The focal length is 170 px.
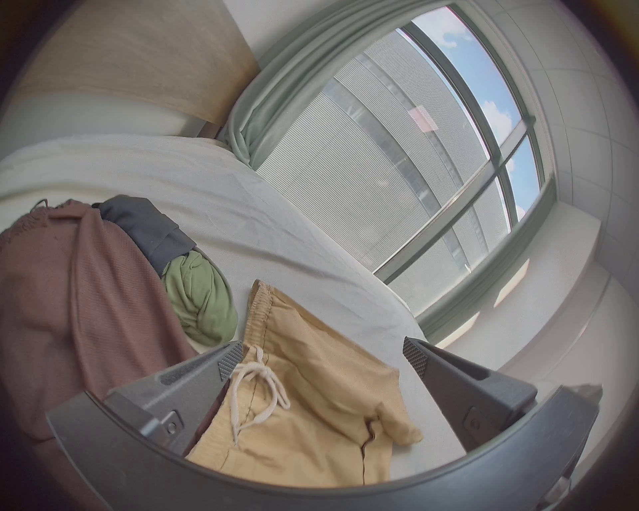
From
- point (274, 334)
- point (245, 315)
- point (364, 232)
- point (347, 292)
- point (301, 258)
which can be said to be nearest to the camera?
point (274, 334)

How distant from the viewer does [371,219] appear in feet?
4.181

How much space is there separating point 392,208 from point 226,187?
1147 mm

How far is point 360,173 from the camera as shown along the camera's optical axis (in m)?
1.105

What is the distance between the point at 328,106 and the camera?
0.884 m

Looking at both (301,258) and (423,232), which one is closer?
(301,258)

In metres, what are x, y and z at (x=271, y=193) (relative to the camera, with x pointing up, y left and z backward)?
(0.321, 0.246, -0.850)

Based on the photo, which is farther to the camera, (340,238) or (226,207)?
(340,238)

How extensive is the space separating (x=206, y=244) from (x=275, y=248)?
0.205 metres

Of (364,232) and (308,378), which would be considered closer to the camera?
(308,378)

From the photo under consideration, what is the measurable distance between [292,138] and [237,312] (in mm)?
1110

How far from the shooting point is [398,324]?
2.761 feet

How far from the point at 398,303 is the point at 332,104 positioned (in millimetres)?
1495

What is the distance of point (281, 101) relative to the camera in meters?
0.712

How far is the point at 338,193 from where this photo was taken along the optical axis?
1.158m

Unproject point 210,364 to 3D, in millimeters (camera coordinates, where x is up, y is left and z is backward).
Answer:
(-45, 45, -57)

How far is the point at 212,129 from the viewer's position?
753mm

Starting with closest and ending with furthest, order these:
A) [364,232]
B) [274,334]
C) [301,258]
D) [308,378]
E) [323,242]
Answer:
1. [308,378]
2. [274,334]
3. [301,258]
4. [323,242]
5. [364,232]

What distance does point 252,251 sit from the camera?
1.253 feet

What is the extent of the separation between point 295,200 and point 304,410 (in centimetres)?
114.3

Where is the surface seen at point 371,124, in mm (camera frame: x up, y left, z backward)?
(874, -352, -949)

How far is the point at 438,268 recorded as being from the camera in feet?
4.638

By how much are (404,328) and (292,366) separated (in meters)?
0.874
